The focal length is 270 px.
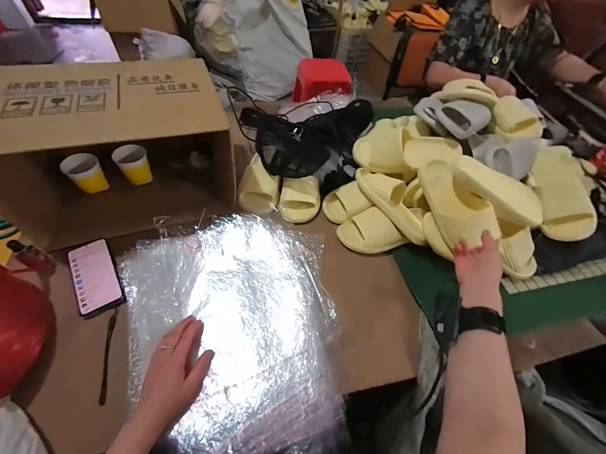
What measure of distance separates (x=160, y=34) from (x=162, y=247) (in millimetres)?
1030

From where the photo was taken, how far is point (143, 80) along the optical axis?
0.561 meters

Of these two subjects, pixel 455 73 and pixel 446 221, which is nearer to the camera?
pixel 446 221

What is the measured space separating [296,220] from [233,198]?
0.549 feet

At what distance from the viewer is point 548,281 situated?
27.14 inches

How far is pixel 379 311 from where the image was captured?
0.621 metres

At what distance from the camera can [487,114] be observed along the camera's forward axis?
70.6 cm

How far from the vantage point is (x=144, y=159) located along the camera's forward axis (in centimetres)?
67.3

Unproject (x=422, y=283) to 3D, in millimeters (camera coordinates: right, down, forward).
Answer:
(275, 130, 620)

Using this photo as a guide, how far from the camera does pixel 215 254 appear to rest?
592 millimetres

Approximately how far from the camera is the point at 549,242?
0.665m

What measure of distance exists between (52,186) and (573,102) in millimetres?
1997

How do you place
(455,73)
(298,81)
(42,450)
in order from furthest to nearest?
(298,81) → (455,73) → (42,450)

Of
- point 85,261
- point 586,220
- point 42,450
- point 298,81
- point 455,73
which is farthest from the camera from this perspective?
point 298,81

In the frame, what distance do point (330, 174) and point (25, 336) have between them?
2.354ft

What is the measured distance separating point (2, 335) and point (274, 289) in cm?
42.6

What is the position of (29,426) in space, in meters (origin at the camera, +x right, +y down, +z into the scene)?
(-0.399, 0.291, 0.390)

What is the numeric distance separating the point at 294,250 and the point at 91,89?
1.706ft

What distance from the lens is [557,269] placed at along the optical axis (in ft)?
2.240

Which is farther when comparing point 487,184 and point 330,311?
point 487,184

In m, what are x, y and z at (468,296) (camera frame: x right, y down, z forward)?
(0.289, 0.121, 0.469)

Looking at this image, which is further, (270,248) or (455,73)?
(455,73)

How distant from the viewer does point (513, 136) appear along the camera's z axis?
762 mm
